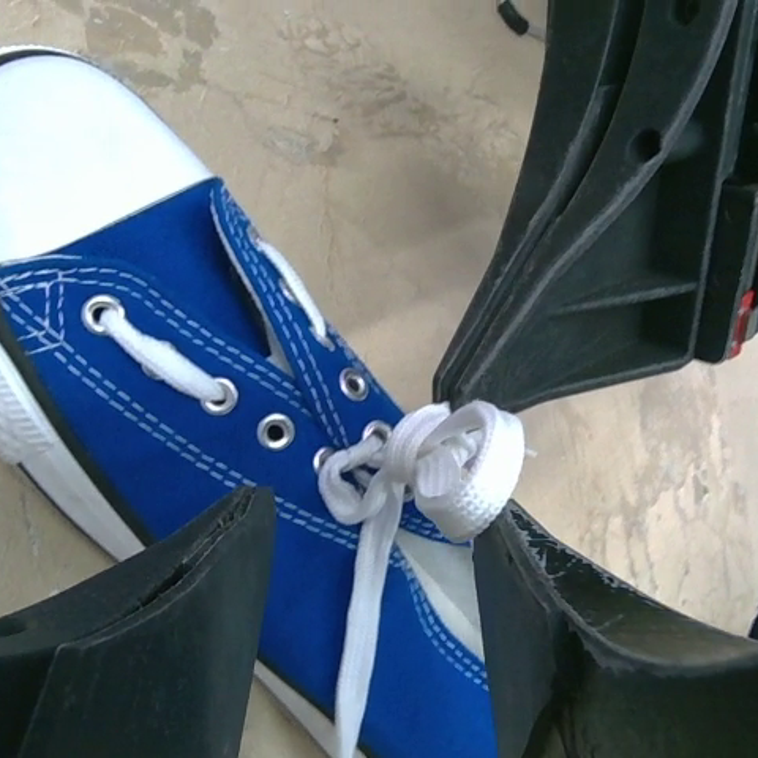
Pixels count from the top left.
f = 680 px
**Question:** What lateral offset separates the white toe cap at (73, 157) from the gripper's fingertips?
**Answer:** Left by 2.9 inches

**Question:** What lateral offset separates the blue sneaker at (161, 379) from the gripper's fingertips?
**Answer:** Left by 2.1 inches

**Question:** how far forward must the claw go to be level with the white toe cap at (73, 157)
**Answer:** 2.8 inches

**Question:** if the hand moves 0.83 inches straight ahead, does it still fall short of the blue sneaker at (161, 379)
**Answer:** Yes

